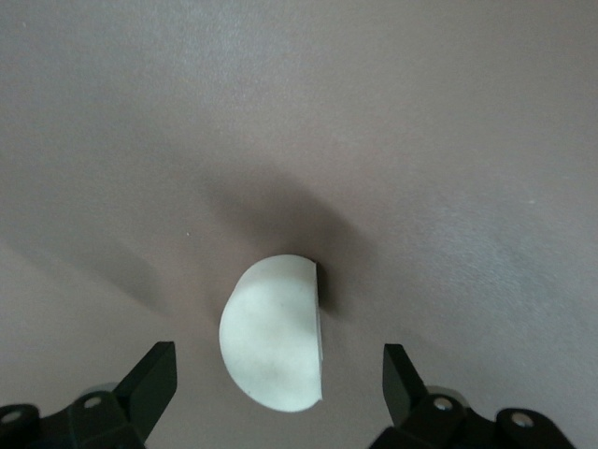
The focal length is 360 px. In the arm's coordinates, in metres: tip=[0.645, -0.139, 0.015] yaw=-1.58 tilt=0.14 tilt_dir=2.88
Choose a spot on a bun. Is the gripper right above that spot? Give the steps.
Bun: pixel (273, 333)
Going straight down, the gripper lands at: (279, 365)
Gap right in the picture: about 0.000 m
Gap up in the picture: about 0.022 m
Picture right, in the arm's axes = (cos(yaw), sin(yaw)) = (cos(-1.58), sin(-1.58)) = (-0.009, -1.000)
Picture up, in the arm's axes = (-sin(yaw), cos(yaw)) = (1.000, -0.009)
Move = gap right * picture right + gap up * picture up = 0.000 * (-0.009, -1.000) + 0.022 * (1.000, -0.009) = (0.022, 0.000) m
Goal = tip + move = (0.645, -0.139) + (0.022, 0.000) = (0.667, -0.139) m
Length of the move = sqrt(0.022^2 + 0.000^2) = 0.022 m
Lined up (within 0.02 m)? 0.022 >= 0.02, so no
